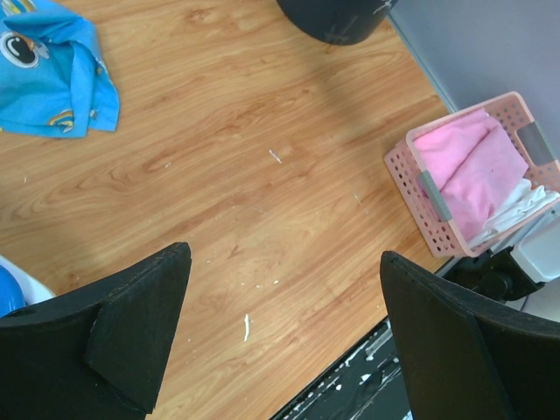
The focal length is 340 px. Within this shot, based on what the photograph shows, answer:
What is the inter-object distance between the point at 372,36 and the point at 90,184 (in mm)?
558

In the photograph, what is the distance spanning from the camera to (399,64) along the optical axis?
656 millimetres

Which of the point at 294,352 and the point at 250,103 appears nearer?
the point at 294,352

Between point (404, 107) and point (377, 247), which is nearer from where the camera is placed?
point (377, 247)

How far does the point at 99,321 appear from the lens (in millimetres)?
78

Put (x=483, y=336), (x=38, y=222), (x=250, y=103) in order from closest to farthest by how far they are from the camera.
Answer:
(x=483, y=336), (x=38, y=222), (x=250, y=103)

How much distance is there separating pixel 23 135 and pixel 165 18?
0.266 meters

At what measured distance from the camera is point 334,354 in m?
0.476

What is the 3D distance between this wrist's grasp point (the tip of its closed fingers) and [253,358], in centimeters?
33.9

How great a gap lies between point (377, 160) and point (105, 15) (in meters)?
0.471

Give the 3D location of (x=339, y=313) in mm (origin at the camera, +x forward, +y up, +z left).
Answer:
(494, -145, -79)

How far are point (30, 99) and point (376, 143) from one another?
505 millimetres

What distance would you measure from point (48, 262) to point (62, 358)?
403 millimetres

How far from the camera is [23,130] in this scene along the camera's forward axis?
1.364 ft

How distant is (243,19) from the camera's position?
56.4cm

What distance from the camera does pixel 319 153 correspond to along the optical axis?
0.549 meters

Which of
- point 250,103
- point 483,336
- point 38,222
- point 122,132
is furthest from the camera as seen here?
point 250,103

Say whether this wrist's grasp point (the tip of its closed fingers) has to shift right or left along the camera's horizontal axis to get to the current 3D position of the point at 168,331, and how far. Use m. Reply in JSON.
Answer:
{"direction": "left", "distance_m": 0.042}

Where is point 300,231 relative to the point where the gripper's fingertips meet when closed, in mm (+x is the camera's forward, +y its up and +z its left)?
(356, -8, -23)

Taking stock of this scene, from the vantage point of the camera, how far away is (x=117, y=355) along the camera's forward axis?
88 mm

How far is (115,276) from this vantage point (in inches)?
4.04

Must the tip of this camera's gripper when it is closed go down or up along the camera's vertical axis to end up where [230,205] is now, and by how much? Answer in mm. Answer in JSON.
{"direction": "up", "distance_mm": 30}

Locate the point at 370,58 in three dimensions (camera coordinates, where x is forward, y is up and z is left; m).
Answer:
(0.635, 0.290, -0.159)

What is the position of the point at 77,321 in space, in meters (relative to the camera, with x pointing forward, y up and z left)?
(0.070, -0.023, 0.043)

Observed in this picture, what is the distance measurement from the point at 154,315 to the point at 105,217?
0.364 m

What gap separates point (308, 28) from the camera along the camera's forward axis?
590 millimetres

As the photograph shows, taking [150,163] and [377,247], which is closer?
[150,163]
